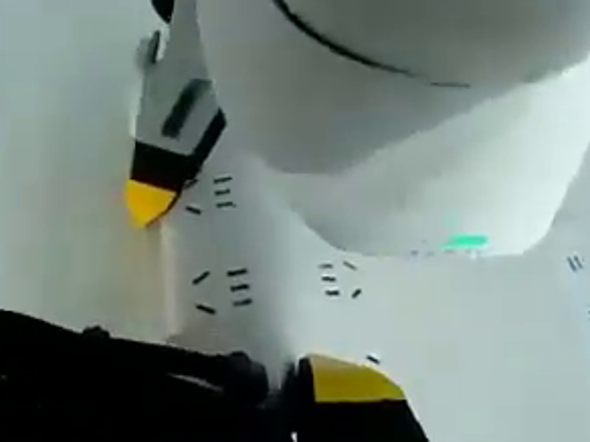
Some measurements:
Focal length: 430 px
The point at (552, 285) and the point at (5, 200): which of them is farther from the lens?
It would be the point at (552, 285).

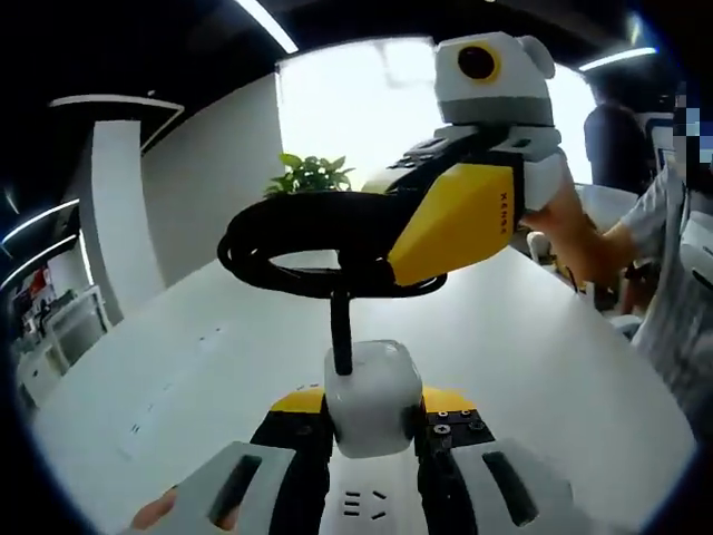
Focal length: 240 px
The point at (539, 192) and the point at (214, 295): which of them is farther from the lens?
It would be the point at (214, 295).

